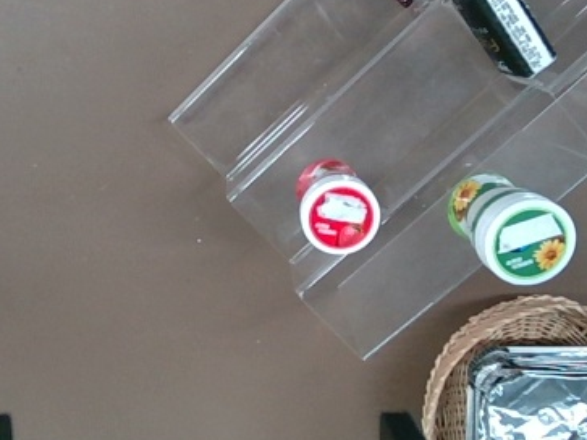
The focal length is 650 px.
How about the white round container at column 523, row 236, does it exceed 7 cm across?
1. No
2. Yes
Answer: 1
